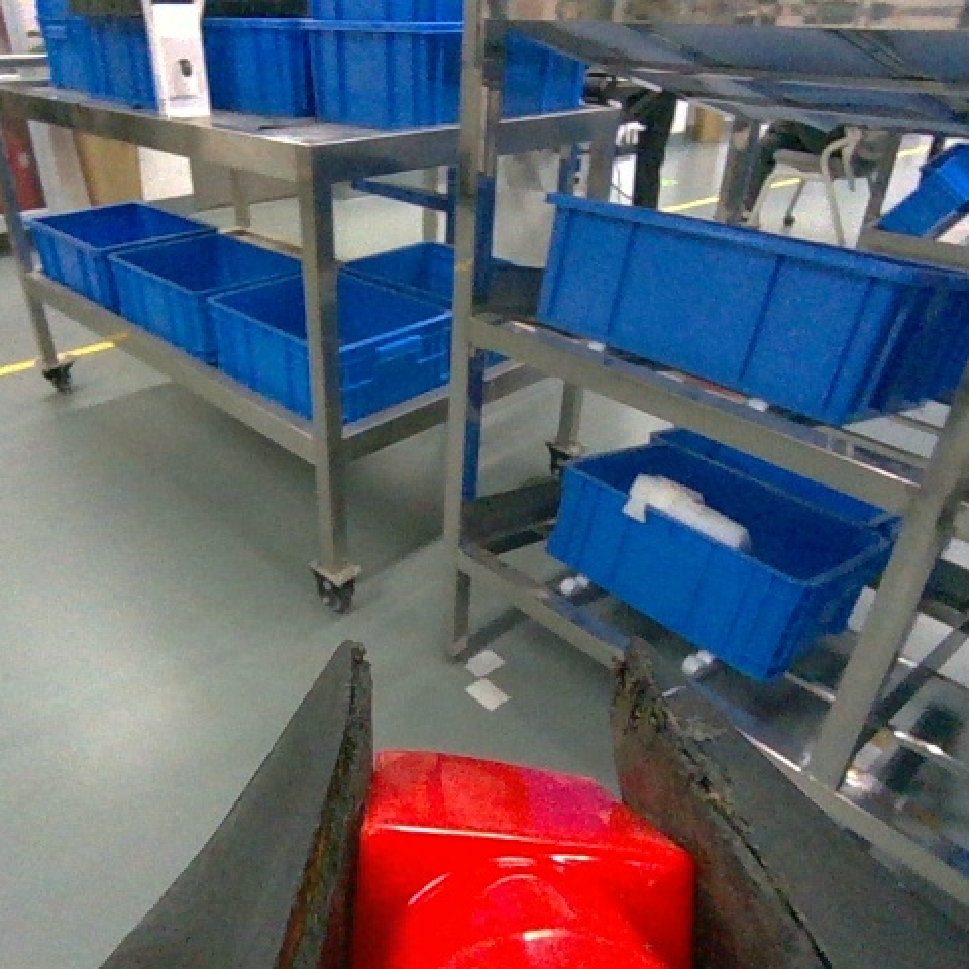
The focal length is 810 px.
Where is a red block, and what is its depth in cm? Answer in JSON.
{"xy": [523, 858], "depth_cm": 7.6}
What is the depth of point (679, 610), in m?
1.22
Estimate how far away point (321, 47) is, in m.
1.51
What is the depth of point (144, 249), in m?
2.05
